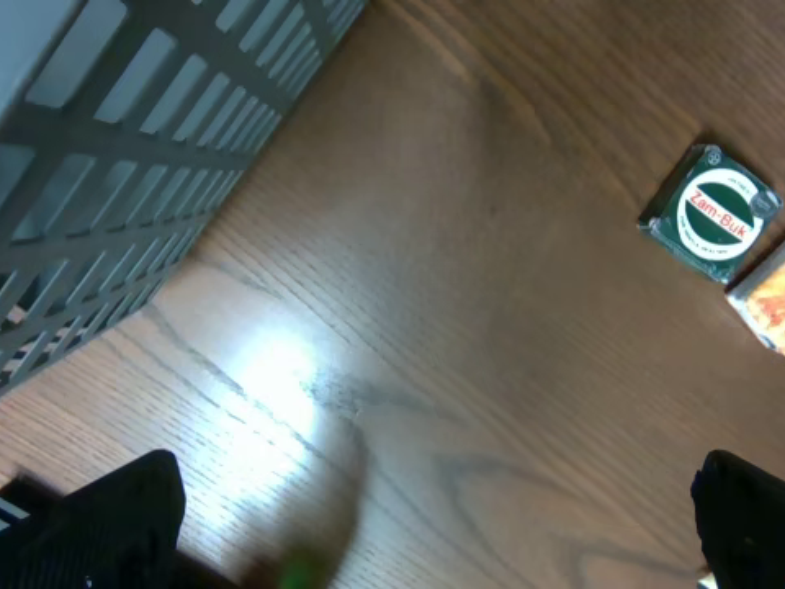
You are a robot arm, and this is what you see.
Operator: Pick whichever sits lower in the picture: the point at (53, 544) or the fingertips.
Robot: The point at (53, 544)
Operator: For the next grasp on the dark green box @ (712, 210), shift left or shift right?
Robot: Right
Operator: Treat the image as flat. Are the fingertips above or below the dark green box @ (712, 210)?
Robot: Below
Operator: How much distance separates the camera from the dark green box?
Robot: ~32.6 cm
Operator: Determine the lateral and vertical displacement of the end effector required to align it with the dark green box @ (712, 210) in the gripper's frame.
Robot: 17.2 cm to the right / 2.4 cm down
